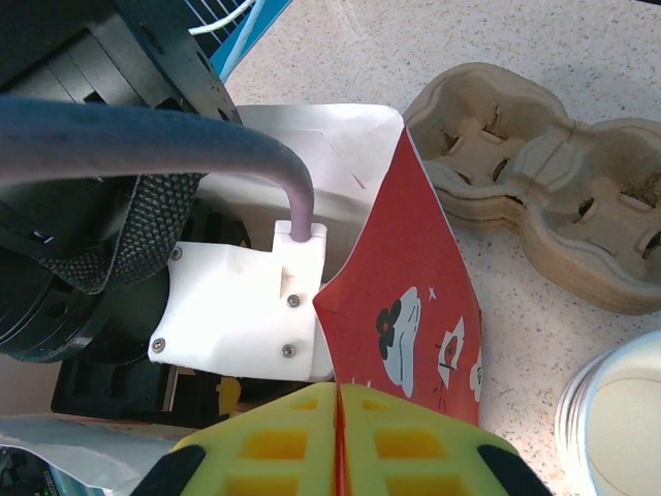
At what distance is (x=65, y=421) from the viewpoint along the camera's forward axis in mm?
163

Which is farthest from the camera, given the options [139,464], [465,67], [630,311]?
[465,67]

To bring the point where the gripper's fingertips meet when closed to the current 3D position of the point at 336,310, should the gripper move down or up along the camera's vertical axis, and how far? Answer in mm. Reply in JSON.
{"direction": "up", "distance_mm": 20}

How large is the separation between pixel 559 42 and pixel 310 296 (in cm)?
38.9

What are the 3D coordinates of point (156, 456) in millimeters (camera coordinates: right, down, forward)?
(-57, 66, 129)

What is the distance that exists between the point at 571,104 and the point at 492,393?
0.263 m

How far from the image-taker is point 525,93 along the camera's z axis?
27.9 cm

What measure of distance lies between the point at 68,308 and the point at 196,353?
0.157 feet

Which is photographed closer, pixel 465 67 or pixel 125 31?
pixel 125 31

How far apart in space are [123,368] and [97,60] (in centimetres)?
13.3

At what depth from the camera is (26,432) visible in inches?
5.69

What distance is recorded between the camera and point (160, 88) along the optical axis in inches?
3.31

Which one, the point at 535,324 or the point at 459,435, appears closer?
the point at 459,435

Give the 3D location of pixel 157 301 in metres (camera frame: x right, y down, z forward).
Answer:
(-0.070, 0.020, 0.162)

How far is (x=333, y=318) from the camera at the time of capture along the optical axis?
0.100 meters

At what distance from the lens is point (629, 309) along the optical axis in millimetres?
239

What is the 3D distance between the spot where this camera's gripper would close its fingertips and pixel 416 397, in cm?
6.8

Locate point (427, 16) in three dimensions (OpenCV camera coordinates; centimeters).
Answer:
(10.9, -27.2, 46.1)

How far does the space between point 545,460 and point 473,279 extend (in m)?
0.141

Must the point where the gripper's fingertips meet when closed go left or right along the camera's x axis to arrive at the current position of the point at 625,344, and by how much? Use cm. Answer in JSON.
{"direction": "right", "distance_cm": 10.0}

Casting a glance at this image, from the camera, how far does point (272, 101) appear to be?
51.2cm

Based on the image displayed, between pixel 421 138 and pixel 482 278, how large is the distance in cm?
12.6

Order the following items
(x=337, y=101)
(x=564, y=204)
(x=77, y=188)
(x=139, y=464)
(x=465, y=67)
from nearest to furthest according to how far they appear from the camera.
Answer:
(x=77, y=188) < (x=139, y=464) < (x=564, y=204) < (x=465, y=67) < (x=337, y=101)

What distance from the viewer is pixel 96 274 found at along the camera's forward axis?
12.3 centimetres

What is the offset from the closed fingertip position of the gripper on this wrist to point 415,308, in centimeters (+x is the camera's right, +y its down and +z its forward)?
(2.9, -1.4, 5.3)

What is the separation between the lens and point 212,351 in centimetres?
15.9

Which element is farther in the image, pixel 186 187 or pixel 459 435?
pixel 186 187
